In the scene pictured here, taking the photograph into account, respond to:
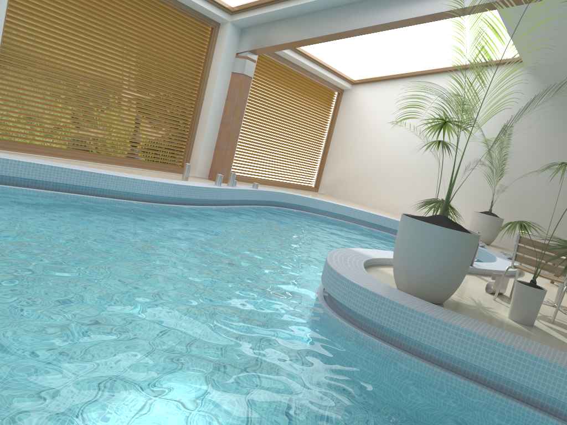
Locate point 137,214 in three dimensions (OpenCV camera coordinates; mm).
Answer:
(-1786, 30, 6010)

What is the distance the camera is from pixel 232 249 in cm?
542

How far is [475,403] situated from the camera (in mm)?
2935

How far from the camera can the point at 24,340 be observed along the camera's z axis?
237 cm

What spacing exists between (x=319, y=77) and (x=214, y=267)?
932cm

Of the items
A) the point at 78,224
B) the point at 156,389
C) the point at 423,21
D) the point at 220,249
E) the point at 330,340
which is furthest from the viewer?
the point at 423,21

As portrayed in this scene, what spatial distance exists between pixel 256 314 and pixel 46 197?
350cm

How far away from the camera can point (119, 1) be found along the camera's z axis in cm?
796

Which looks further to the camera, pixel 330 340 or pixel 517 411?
pixel 330 340

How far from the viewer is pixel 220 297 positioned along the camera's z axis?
3.71m

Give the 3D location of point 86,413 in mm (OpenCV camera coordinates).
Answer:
(-775, 790, 1928)

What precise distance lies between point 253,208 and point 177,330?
6339mm

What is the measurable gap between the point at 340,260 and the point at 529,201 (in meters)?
8.51

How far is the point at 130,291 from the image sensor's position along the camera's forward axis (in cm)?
336

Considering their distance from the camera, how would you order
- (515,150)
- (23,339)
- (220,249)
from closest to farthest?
(23,339) → (220,249) → (515,150)

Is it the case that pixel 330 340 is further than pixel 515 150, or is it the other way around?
pixel 515 150

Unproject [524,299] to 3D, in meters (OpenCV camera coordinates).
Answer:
(2.00, 0.72, 4.09)

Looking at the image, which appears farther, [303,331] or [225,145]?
[225,145]

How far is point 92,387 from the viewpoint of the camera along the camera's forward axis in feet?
6.95

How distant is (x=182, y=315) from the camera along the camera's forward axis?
318 cm

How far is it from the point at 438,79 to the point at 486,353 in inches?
417

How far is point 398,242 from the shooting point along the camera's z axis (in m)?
4.11

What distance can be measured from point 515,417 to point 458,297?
5.75ft
